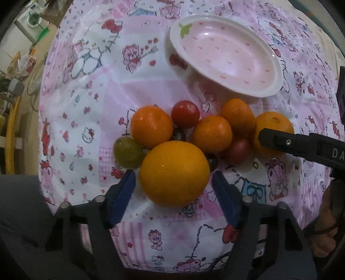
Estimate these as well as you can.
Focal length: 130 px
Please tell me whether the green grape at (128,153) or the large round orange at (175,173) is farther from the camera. The green grape, it's more distant.
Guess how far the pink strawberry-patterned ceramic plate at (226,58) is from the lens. Around 17.7 cm.
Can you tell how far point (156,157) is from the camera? 10.1 cm, roughly.
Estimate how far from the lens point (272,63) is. Somewhere near 16.2 cm.
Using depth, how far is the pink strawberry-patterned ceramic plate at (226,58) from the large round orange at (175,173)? Around 19.7 cm.
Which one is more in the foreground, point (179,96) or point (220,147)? Going with point (220,147).
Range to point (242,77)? Estimated at 17.0 cm.
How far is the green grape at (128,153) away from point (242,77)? Close to 19.1 cm.
